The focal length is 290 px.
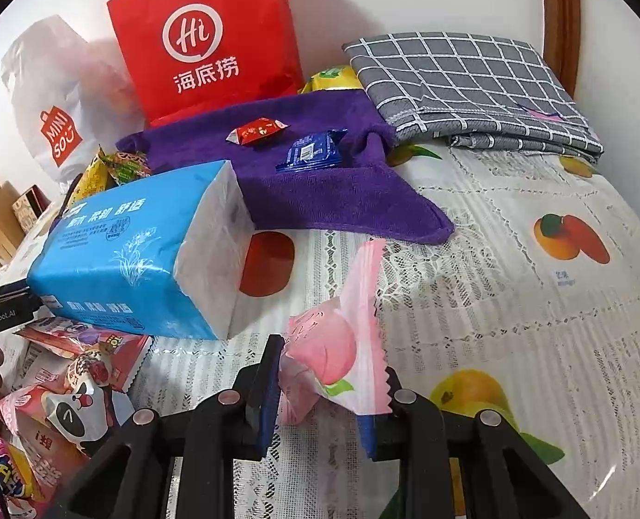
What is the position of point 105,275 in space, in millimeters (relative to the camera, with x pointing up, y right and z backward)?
(-6, -100, -106)

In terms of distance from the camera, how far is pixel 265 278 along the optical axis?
162 mm

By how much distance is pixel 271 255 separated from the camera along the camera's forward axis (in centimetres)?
17.4

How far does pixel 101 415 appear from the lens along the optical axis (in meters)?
0.080

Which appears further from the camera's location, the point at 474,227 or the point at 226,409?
the point at 474,227

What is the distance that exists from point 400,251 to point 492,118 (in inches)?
7.93

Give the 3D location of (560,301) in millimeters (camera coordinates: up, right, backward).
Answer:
(-22, 141, -121)

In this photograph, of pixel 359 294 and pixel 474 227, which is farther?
pixel 474 227

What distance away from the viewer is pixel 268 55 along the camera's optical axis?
277mm

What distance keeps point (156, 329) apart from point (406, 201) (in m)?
0.159

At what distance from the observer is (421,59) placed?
29.7 cm

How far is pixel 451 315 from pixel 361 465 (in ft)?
0.272

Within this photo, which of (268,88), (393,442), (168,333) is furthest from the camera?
(268,88)

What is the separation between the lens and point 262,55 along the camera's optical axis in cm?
27.6

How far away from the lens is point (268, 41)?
0.263m

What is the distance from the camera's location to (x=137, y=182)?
0.151 m

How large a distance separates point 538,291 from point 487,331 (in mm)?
48

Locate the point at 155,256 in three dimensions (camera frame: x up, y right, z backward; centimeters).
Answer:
(0.2, -6.7, -10.3)

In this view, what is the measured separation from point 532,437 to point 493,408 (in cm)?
2.6

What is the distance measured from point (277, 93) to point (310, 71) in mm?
114

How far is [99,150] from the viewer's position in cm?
22.3

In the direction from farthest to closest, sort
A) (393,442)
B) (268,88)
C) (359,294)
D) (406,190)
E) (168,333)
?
(268,88) > (406,190) > (168,333) > (359,294) > (393,442)

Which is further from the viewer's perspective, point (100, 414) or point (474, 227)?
point (474, 227)
